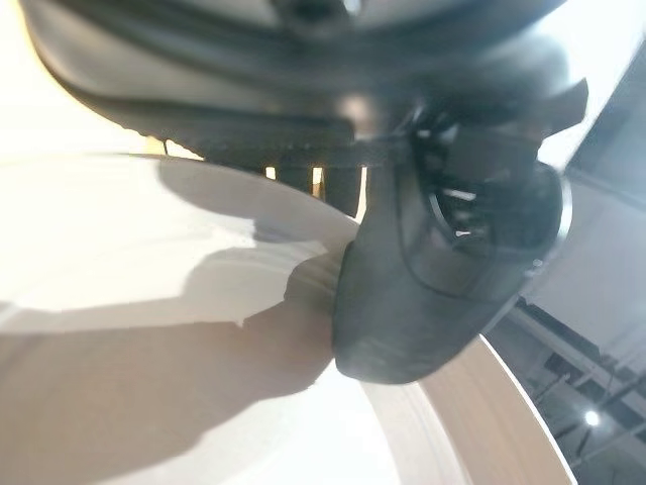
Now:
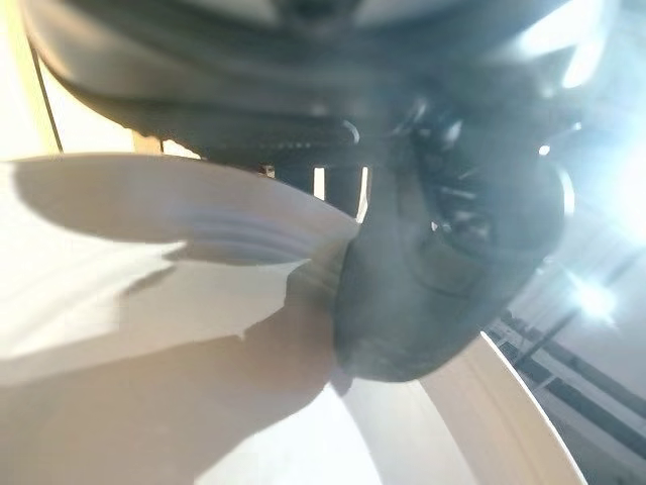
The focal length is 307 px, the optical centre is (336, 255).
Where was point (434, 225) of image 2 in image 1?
moved
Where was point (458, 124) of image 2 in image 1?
moved
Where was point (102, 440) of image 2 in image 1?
out of view
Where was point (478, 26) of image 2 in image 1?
on the gripper
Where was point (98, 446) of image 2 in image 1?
out of view
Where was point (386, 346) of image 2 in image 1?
on the gripper
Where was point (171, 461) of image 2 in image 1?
out of view
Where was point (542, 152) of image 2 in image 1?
on the gripper
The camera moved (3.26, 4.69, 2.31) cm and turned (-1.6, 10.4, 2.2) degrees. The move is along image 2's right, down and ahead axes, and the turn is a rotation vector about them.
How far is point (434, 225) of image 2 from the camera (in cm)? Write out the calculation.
Match in image 1: it moved, so can't triangulate
Depth by eye ≈ 4.5 cm
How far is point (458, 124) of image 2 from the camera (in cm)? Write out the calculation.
Match in image 1: it moved, so can't triangulate
Depth by eye ≈ 4.5 cm
